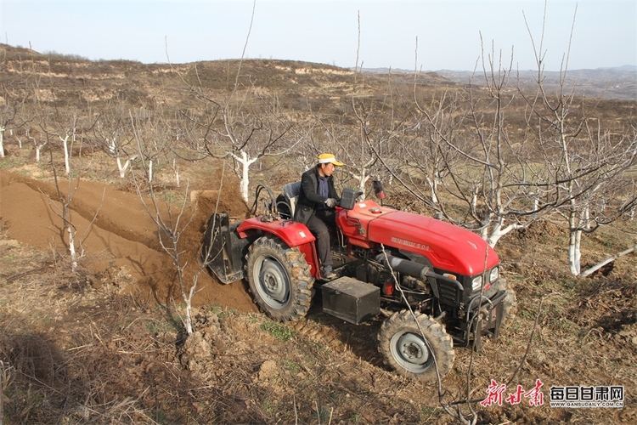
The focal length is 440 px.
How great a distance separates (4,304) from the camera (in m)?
5.16

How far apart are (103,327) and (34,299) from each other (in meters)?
1.39

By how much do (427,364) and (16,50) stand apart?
5441 centimetres

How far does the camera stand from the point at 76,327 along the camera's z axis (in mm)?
4613

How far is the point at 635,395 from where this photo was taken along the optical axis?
153 inches

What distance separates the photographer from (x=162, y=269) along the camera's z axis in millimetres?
5973

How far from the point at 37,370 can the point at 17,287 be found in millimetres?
2216

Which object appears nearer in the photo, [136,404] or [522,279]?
[136,404]

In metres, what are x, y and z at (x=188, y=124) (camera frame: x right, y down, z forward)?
(-5.97, -4.05, 20.39)

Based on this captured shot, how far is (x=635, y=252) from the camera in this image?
8.58 meters

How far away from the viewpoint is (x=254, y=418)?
11.1ft

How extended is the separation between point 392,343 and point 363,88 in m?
2.48

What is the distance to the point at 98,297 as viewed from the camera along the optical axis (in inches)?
214

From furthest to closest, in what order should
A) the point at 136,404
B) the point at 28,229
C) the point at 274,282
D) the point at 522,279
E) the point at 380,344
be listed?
the point at 28,229 > the point at 522,279 > the point at 274,282 > the point at 380,344 > the point at 136,404

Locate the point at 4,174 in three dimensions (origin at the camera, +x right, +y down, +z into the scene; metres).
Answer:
(-8.57, -1.03, 12.08)

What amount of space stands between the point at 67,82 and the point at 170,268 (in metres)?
43.1

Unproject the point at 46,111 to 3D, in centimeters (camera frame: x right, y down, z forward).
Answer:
(-948, -351, 1540)

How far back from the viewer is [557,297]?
571 cm

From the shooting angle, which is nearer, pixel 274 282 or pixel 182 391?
pixel 182 391

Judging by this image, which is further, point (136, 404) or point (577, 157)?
point (577, 157)

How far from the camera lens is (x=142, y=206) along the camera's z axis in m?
9.98

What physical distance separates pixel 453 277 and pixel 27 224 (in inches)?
295

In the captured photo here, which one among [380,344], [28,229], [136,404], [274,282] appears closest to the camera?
[136,404]
